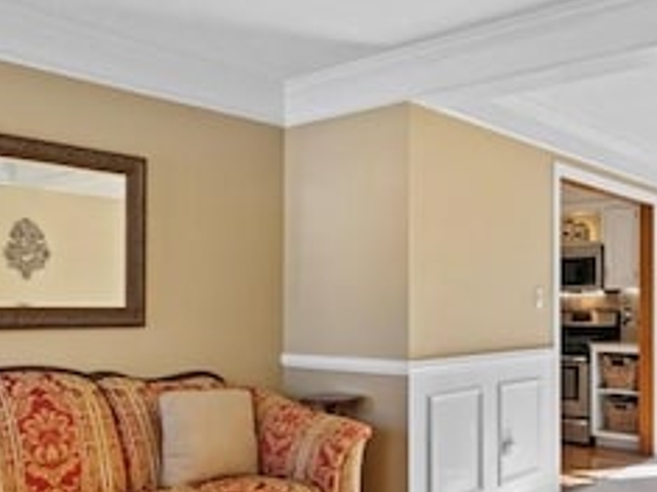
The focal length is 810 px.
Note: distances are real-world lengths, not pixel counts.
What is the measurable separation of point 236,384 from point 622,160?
3390 millimetres

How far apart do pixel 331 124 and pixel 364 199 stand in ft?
1.68

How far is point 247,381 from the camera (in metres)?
4.57

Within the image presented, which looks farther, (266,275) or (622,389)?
(622,389)

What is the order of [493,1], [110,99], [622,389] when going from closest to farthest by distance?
[493,1] → [110,99] → [622,389]

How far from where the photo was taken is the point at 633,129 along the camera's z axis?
17.9 ft

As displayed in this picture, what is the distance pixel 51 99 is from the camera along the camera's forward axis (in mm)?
3994

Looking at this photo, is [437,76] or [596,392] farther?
[596,392]

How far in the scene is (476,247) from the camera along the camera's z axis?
15.2 feet

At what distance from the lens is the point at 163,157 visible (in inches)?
171

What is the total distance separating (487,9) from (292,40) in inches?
39.8

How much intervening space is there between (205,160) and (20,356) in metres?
1.34

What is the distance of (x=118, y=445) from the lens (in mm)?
3686

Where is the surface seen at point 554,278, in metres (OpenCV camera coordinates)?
(1.54, 0.22, 5.30)

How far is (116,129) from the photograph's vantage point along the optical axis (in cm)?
419

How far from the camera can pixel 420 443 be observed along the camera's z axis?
13.6 ft

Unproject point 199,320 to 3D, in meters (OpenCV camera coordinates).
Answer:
(-0.63, 0.40, 4.42)

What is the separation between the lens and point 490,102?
181 inches

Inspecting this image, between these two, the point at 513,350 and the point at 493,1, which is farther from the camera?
the point at 513,350

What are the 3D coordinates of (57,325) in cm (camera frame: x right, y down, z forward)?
(-116, 37, 391)

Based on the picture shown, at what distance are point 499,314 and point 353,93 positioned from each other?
1550 millimetres

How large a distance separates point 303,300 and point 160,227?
878 millimetres

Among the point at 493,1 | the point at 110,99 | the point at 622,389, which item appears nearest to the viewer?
the point at 493,1
